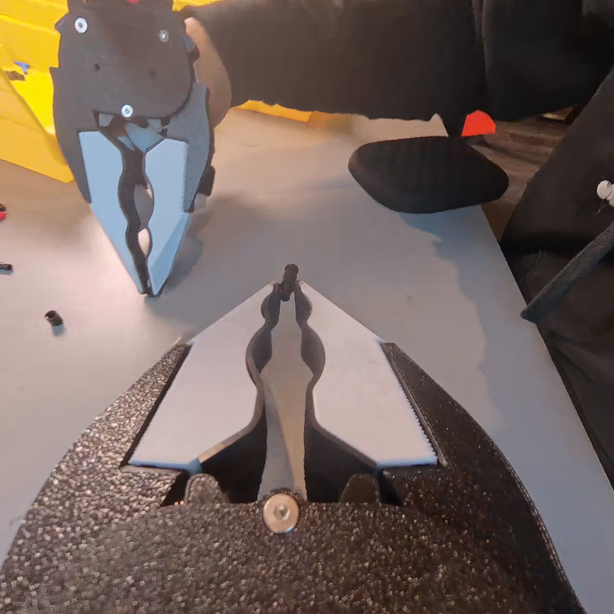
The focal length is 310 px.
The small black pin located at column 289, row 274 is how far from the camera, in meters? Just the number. 0.153
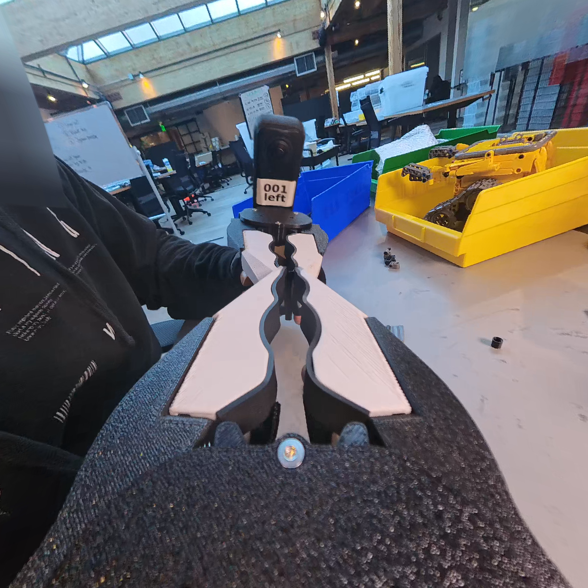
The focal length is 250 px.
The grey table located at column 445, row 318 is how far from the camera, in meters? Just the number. 0.265
